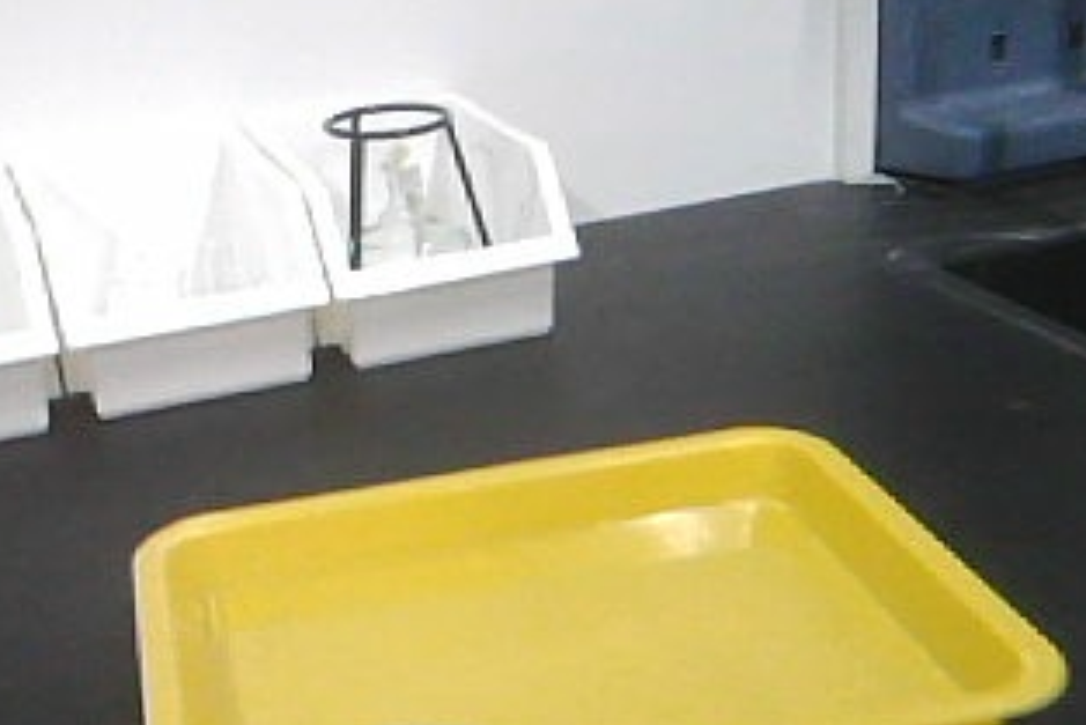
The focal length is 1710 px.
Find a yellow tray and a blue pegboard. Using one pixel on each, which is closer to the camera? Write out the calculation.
Yellow tray: at (685, 612), depth ≈ 74.9 cm
Blue pegboard: at (1025, 53), depth ≈ 132.7 cm
Depths: 74.9 < 132.7
Closer to the camera: yellow tray
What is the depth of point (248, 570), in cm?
79.3
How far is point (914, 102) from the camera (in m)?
1.304
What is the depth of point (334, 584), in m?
0.797
